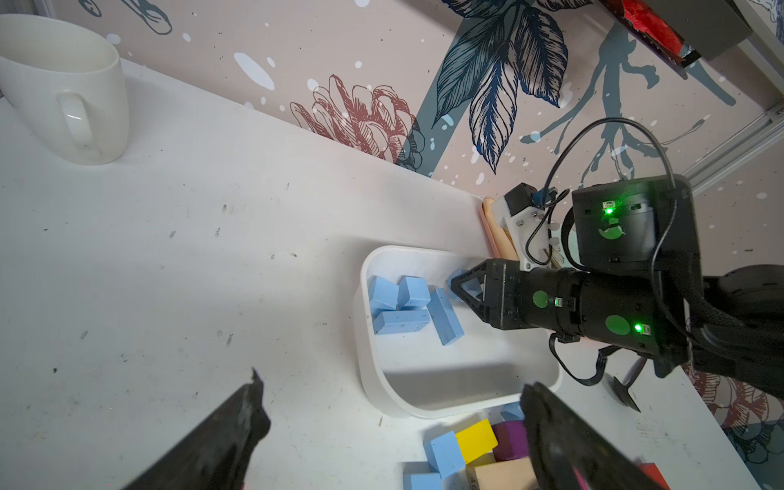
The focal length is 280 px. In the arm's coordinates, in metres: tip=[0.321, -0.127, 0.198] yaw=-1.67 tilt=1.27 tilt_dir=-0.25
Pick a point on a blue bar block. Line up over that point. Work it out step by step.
Blue bar block: pixel (439, 307)
Spot straight below the gripper: (287, 467)
Gap right in the image ≈ 0.143 m
Gap up in the image ≈ 0.154 m
Image right, in the arm's axes = (cos(yaw), sin(yaw)) = (cos(-1.67), sin(-1.67)) = (-0.099, -0.995)
Image up, in the arm's axes = (-sin(yaw), cos(yaw)) = (0.995, -0.099)
Move = gap right · image right + gap up · image up = 0.143 · (-0.099, -0.995) + 0.154 · (0.995, -0.099) = (0.139, -0.158) m
Target = tip + move = (0.321, -0.127) + (0.139, -0.158) = (0.460, -0.285) m
Distance to move = √(0.139² + (-0.158)²) = 0.210 m
Lined up to begin with (within 0.02 m)? 0.210 ≥ 0.02, so no
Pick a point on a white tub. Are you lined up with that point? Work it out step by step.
White tub: pixel (426, 380)
Spot straight below the gripper: (287, 467)
Gap right in the image ≈ 0.131 m
Gap up in the image ≈ 0.077 m
Image right, in the arm's axes = (cos(yaw), sin(yaw)) = (cos(-1.67), sin(-1.67)) = (-0.099, -0.995)
Image up, in the arm's axes = (-sin(yaw), cos(yaw)) = (0.995, -0.099)
Move = gap right · image right + gap up · image up = 0.131 · (-0.099, -0.995) + 0.077 · (0.995, -0.099) = (0.064, -0.138) m
Target = tip + move = (0.321, -0.127) + (0.064, -0.138) = (0.385, -0.265) m
Distance to move = √(0.064² + (-0.138)²) = 0.152 m
Lined up (within 0.02 m)? 0.152 ≥ 0.02, so no
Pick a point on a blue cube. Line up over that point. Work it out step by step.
Blue cube: pixel (382, 291)
Spot straight below the gripper: (287, 467)
Gap right in the image ≈ 0.062 m
Gap up in the image ≈ 0.148 m
Image right, in the arm's axes = (cos(yaw), sin(yaw)) = (cos(-1.67), sin(-1.67)) = (-0.099, -0.995)
Image up, in the arm's axes = (-sin(yaw), cos(yaw)) = (0.995, -0.099)
Move = gap right · image right + gap up · image up = 0.062 · (-0.099, -0.995) + 0.148 · (0.995, -0.099) = (0.141, -0.076) m
Target = tip + move = (0.321, -0.127) + (0.141, -0.076) = (0.462, -0.203) m
Distance to move = √(0.141² + (-0.076)²) = 0.160 m
Lined up to begin with (within 0.02 m)? 0.160 ≥ 0.02, so no
